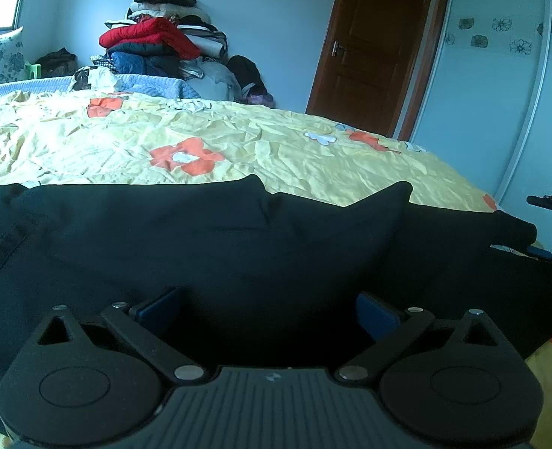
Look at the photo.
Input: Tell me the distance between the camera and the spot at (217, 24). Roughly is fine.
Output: around 6 feet
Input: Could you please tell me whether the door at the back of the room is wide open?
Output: No, it looks closed.
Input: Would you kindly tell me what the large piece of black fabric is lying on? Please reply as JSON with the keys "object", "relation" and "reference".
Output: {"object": "black fabric", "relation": "on", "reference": "yellow flowered bedspread"}
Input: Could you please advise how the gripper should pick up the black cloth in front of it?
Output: Pinch a raised fold of the cloth gently and lift slowly so that the cover beneath isn't dragged along.
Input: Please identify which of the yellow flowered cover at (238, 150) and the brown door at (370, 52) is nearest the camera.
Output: the yellow flowered cover
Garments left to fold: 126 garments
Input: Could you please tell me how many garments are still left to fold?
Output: There are 126 garments left to fold.
